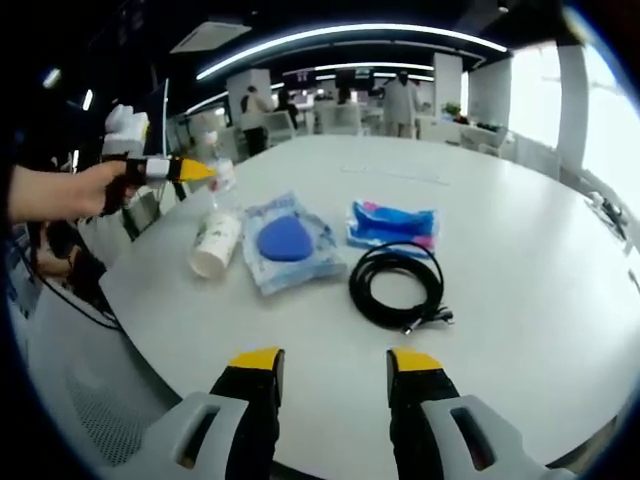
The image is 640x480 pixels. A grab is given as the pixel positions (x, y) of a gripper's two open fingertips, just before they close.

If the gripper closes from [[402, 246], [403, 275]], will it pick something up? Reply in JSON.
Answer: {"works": true}

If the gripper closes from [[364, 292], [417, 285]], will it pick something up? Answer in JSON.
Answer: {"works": false, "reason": "too_narrow"}

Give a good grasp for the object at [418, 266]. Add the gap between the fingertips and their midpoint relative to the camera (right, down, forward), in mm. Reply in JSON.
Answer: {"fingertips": [[403, 280], [448, 271]], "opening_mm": 63, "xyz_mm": [115, 32, 233]}

